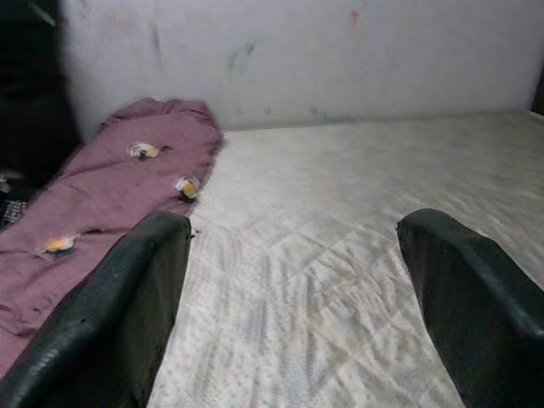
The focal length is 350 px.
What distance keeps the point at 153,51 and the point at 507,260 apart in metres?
1.405

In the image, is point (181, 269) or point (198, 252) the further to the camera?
point (198, 252)

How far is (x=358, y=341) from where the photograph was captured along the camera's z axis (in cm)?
52.3

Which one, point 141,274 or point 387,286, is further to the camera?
point 387,286

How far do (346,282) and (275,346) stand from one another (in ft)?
0.590

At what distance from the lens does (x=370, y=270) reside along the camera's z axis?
65.0 cm

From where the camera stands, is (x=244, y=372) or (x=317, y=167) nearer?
(x=244, y=372)

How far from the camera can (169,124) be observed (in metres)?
1.238

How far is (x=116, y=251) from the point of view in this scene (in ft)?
0.239

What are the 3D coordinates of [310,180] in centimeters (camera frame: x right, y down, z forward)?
(10.7, -5.9, 97.2)

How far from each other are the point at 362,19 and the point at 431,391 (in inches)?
46.25

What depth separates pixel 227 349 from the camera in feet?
1.734

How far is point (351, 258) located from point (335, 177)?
34.6cm

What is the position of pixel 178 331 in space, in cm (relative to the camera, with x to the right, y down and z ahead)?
(-15.2, 21.1, 56.5)

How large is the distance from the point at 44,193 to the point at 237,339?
77.8 centimetres

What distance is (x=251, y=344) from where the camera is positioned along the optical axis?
0.533m

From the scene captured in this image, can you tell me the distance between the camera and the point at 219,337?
21.63 inches

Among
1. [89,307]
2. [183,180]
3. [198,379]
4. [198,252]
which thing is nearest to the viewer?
[89,307]

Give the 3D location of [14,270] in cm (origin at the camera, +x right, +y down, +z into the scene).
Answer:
(-52.4, 14.0, 70.3)

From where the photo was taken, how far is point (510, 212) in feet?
2.545

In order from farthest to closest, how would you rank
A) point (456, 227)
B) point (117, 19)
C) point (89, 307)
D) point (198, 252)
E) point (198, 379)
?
point (117, 19), point (198, 252), point (198, 379), point (456, 227), point (89, 307)

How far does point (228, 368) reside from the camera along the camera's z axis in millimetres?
500

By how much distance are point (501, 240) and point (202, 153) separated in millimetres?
839
